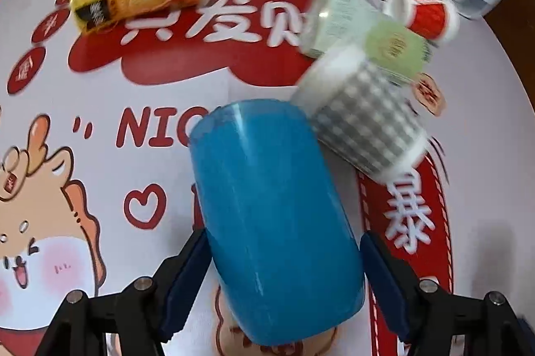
how far away is the red paper cup near column 431, row 16 from the grey checked paper cup near column 354, row 110
[centimeters] -> Around 22.6 cm
Verify: width of the blue cup near column 283, row 245 > 4 cm? Answer yes or no. -> Yes
Which of the grey checked paper cup near column 354, row 110 and the red paper cup near column 431, row 16 is the camera farther from? -> The red paper cup
